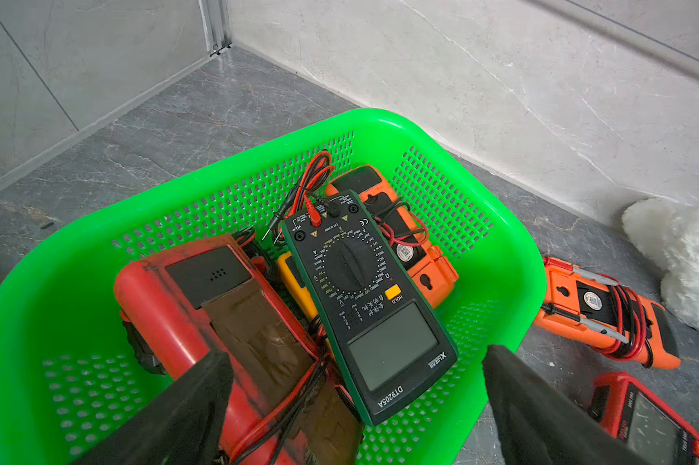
Moving the green basket at [64, 381] over to the scuffed red multimeter at [630, 412] requires a horizontal shift in the frame to the right.
To reach the dark green multimeter at [394, 348], the green basket at [64, 381] would have to move horizontally in the image, toward the right.
Pushing the scuffed red multimeter at [630, 412] to the green basket at [64, 381] moves it, in depth from the camera, closer
